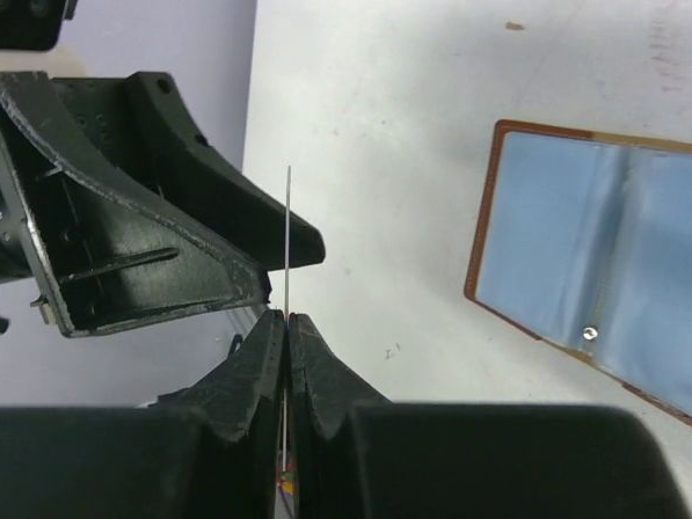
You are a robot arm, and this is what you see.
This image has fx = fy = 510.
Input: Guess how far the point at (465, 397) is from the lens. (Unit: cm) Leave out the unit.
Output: 32.5
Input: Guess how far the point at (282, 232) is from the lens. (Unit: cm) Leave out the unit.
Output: 20.6
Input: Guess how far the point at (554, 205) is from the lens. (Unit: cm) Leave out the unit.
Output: 25.7
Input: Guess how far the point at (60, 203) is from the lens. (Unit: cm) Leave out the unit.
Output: 18.0
